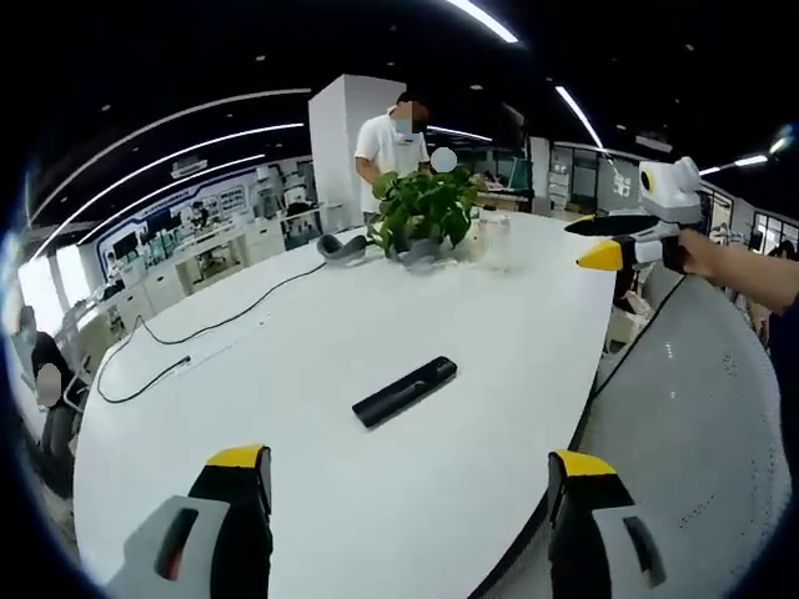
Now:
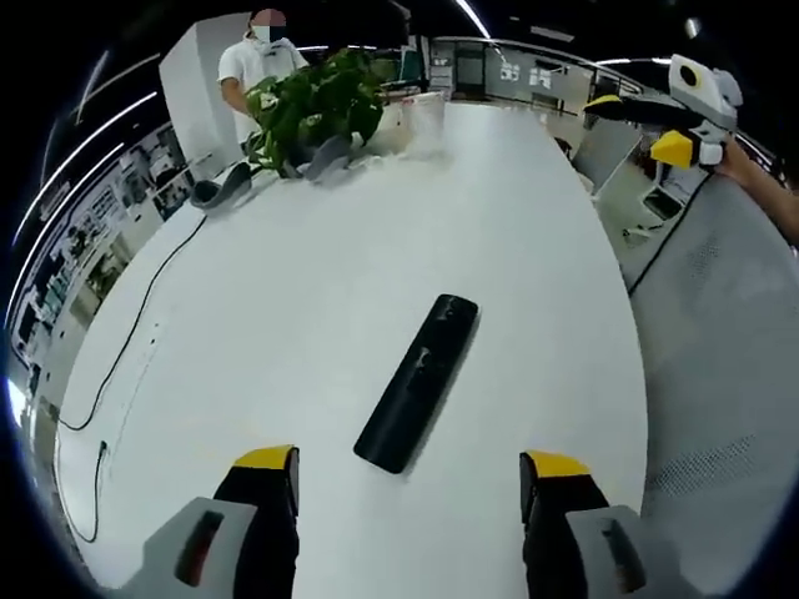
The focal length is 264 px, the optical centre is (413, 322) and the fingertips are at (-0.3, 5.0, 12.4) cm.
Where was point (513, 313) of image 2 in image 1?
[482, 379]
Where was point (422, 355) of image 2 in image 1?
[416, 383]
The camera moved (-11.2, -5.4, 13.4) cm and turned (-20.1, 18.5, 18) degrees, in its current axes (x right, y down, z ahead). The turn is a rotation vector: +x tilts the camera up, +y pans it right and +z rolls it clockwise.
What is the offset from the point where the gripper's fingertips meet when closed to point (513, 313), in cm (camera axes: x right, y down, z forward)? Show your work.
Same point in image 1: (482, 379)
Lens distortion: small
Corrected for the turn = (482, 379) rotated by (20.1, -18.5, -18) degrees = (395, 276)
Disparity in x = 395 − 513 = -118 px
Pixels from centre = 395 − 413 = -18 px
Depth = (focal length × move right − pixels from centre × move ahead) ÷ disparity = (264 × (-11.2) − (-18) × 13.4) ÷ (-118) = (-2956.8 − (-241.2)) ÷ (-118) = -2715.6 ÷ (-118) = 23.0 cm
Right of the camera ≈ 9.2 cm
Down from the camera ≈ -0.8 cm
Offset = (right, down, depth) − fingertips = (9.2, -0.8, 23.0) − (-0.3, 5.0, 12.4) = (9.5, -5.8, 10.6) cm
Between the fingers? no
